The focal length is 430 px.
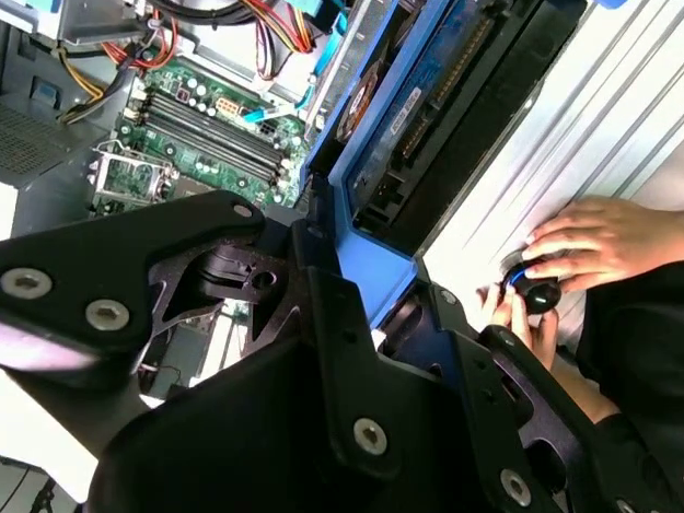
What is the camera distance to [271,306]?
0.366 feet

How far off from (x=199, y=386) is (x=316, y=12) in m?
0.183

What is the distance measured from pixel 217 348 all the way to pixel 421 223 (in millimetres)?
383

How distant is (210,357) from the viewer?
0.456m

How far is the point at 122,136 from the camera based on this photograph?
405 mm

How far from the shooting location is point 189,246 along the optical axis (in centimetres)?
8.8

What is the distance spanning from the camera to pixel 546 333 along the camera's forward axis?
0.515 m

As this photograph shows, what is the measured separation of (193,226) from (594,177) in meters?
0.487

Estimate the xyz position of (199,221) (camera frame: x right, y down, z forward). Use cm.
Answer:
(-3.1, -0.8, 9.5)

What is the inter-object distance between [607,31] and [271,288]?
44.1cm

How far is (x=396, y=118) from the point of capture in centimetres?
13.3

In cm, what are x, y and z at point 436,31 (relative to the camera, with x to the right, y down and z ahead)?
(2.8, -6.6, 12.6)

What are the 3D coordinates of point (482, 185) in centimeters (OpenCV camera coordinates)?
(15.1, -7.7, 46.6)

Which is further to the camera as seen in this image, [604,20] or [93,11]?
[604,20]

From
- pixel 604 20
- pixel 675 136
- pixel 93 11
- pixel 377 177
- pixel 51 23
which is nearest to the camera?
pixel 377 177

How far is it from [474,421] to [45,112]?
460 millimetres

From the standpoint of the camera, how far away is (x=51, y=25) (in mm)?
235

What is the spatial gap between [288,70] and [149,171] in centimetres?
16.8

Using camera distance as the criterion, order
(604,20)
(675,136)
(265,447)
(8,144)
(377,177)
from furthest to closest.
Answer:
1. (675,136)
2. (604,20)
3. (8,144)
4. (377,177)
5. (265,447)

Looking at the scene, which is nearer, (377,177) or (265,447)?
(265,447)

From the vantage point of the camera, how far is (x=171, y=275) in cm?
8.8

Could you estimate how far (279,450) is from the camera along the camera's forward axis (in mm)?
64

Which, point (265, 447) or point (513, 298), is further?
point (513, 298)
